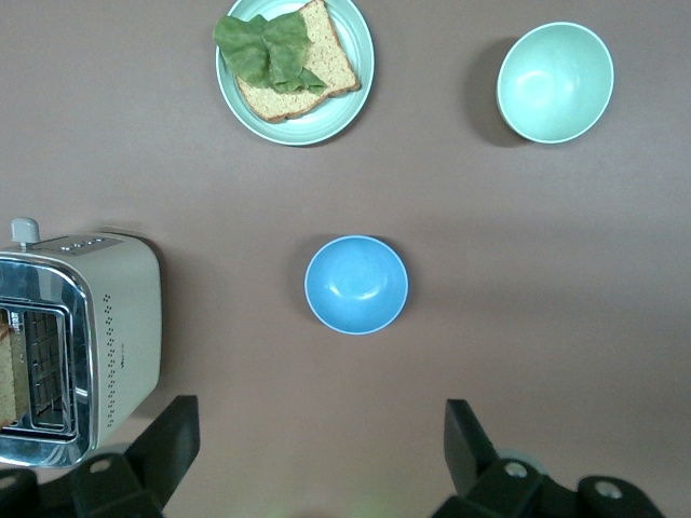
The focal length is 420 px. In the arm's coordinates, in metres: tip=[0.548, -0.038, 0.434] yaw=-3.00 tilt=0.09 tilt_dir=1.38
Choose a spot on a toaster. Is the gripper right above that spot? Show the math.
Toaster: at (80, 294)
Spot straight below the gripper: (350, 255)
Error right in the image ≈ -0.281 m
Error up in the image ≈ -0.011 m
Image right, in the arm's axes = (cos(yaw), sin(yaw)) = (cos(-3.00), sin(-3.00)) = (-0.990, -0.141)
Image up, in the arm's axes = (-sin(yaw), cos(yaw)) = (0.141, -0.990)
Move = error right × image right + error up × image up = -0.281 × (-0.990, -0.141) + (-0.011) × (0.141, -0.990) = (0.277, 0.051) m
New position = tip + move = (0.548, -0.038) + (0.277, 0.051) = (0.825, 0.013) m
Length of the move = √(0.277² + 0.051²) = 0.282 m
Lined up (within 0.02 m)? 0.282 ≥ 0.02, so no
